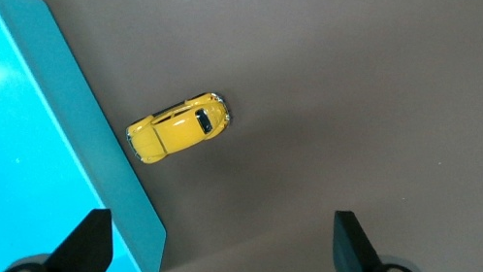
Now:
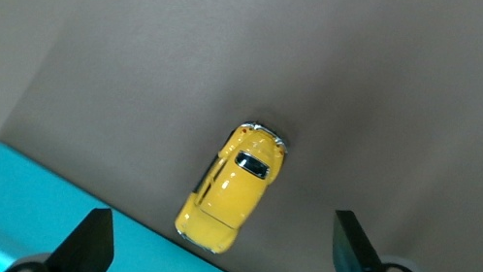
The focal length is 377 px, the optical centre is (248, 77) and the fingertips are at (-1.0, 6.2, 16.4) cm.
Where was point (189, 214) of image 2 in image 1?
[142, 127]
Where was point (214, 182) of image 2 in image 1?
[174, 117]
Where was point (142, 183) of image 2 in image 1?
[122, 89]
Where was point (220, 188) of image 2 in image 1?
[175, 123]
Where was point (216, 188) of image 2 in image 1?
[173, 121]
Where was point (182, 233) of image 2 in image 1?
[128, 136]
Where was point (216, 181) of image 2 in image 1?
[176, 117]
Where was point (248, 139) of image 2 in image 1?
[210, 104]
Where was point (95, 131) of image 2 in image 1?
[115, 37]
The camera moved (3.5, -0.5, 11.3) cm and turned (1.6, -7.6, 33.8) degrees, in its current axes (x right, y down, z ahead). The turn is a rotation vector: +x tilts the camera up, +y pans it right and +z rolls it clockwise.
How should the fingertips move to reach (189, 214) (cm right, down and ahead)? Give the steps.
Match in image 1: (142, 127)
Lens distortion: small
Corrected for the turn = (142, 127) rotated by (-1.6, 7.6, -33.8) degrees = (239, 172)
Shift in x = 239 − 189 = 50 px
Pixels from centre = 239 − 248 = -9 px
Depth = (focal length × move right − pixels from centre × move ahead) ÷ shift = (377 × 3.5 − (-9) × 11.3) ÷ 50 = (1319.5 − (-101.7)) ÷ 50 = 1421.2 ÷ 50 = 28.4 cm
Right of the camera = (x − centre x) × depth ÷ focal length = (189 − 248) × 28.4 ÷ 377 = -4.4 cm
Down from the camera = (y − centre y) × depth ÷ focal length = (214 − 77) × 28.4 ÷ 377 = 10.3 cm
From the fingertips = (right, down, depth) − fingertips = (-4.4, 10.3, 28.4) − (-1.0, 6.2, 16.4) = (-3.4, 4.1, 12.0) cm
Between the fingers? no
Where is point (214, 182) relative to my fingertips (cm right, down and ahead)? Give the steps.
Match in image 1: (174, 117)
Lens distortion: small
Corrected for the turn = (174, 117) rotated by (-1.6, 7.6, -33.8) degrees = (259, 146)
Shift in x = 259 − 214 = 45 px
Pixels from centre = 259 − 248 = 11 px
Depth = (focal length × move right − pixels from centre × move ahead) ÷ shift = (377 × 3.5 − 11 × 11.3) ÷ 45 = (1319.5 − 124.3) ÷ 45 = 1195.2 ÷ 45 = 26.6 cm
Right of the camera = (x − centre x) × depth ÷ focal length = (214 − 248) × 26.6 ÷ 377 = -2.4 cm
Down from the camera = (y − centre y) × depth ÷ focal length = (182 − 77) × 26.6 ÷ 377 = 7.4 cm
From the fingertips = (right, down, depth) − fingertips = (-2.4, 7.4, 26.6) − (-1.0, 6.2, 16.4) = (-1.4, 1.2, 10.2) cm
Between the fingers? no
